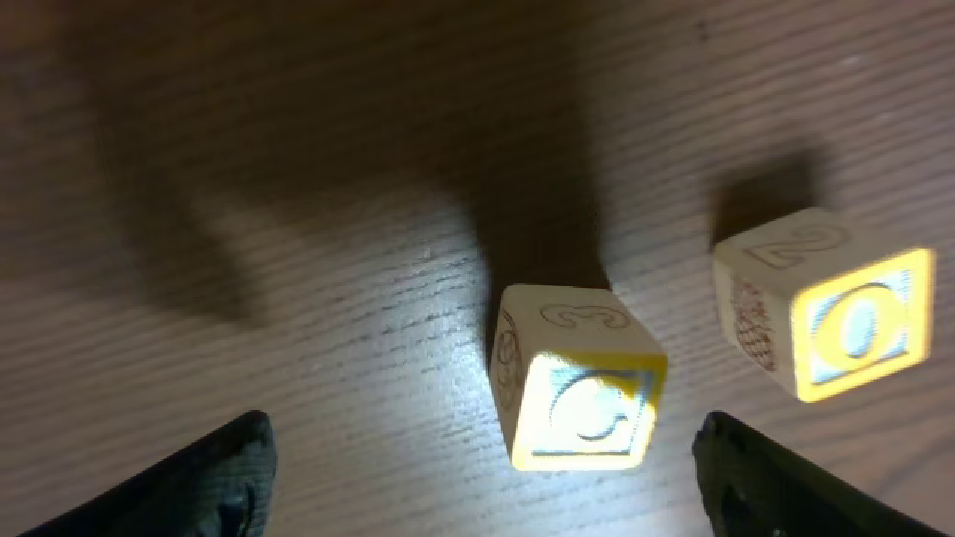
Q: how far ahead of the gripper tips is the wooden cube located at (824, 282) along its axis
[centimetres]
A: 1.4cm
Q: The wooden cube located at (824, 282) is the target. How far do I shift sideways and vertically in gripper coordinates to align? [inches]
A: right by 2.7in and up by 1.1in
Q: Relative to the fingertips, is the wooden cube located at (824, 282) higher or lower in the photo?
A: higher
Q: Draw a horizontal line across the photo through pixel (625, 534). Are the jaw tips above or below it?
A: above
